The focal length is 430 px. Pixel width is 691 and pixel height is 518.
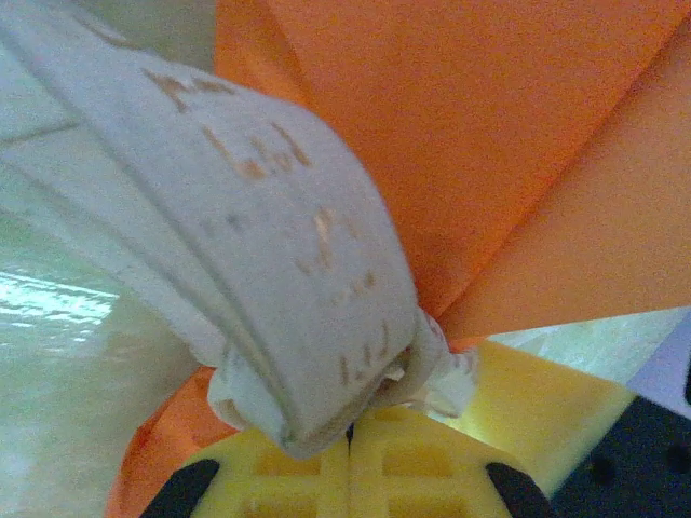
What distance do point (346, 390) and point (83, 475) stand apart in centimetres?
10.7

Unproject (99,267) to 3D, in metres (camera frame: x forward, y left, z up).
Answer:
(0.093, 0.054, -0.002)

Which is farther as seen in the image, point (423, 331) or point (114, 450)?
point (114, 450)

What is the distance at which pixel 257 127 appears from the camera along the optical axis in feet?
0.189

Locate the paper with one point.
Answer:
(486, 140)

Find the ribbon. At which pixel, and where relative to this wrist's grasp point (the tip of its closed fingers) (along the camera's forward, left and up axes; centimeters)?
[270,248], offset (-4.3, 1.0, 3.1)

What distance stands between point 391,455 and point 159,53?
8.5 centimetres

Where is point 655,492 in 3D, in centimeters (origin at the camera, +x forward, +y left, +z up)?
(8.7, -6.4, -4.8)

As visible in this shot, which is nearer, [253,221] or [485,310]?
[253,221]

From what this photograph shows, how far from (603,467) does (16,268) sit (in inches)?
5.05

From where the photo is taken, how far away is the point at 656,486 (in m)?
0.087

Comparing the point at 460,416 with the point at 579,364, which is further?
the point at 579,364

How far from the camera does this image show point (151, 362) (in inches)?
4.55

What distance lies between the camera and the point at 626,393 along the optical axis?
92 millimetres

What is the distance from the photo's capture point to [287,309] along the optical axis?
0.174 feet

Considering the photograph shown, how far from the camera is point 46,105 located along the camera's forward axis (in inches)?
2.93

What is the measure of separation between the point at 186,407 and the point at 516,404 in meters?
0.086

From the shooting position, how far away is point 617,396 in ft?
0.300

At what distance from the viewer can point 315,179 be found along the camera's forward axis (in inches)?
2.40
